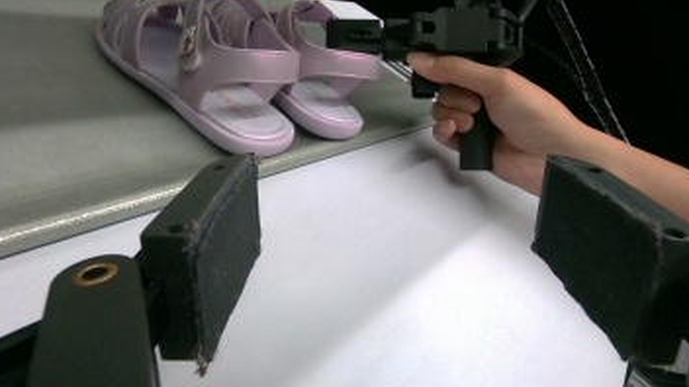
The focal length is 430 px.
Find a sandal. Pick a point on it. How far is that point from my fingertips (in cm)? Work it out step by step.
Where the fingertips would meet: at (398, 180), depth ≈ 11.4 cm
Sandal: at (198, 47), depth ≈ 22.4 cm
Ahead = object depth − fingertip depth = 22.4 − 11.4 = 11.0 cm
Right of the fingertips ≈ -9.6 cm
Down from the fingertips ≈ -6.3 cm
Total distance = √(ahead² + right² + down²) = √(11.0² + (-9.6)² + (-6.3)²) = 15.9 cm
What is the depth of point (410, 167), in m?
0.32
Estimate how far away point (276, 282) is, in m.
0.19
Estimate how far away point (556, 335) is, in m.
0.24
